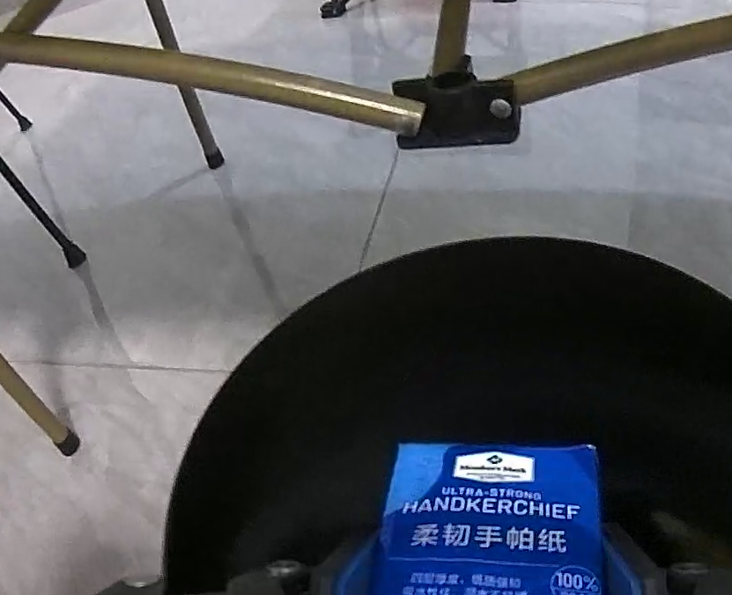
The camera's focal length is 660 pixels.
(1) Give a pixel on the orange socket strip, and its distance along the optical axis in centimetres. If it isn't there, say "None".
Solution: None
(2) I'd like the distance from the camera to the blue handkerchief pack. If it isn't there, say "None".
Solution: 11.9 centimeters.
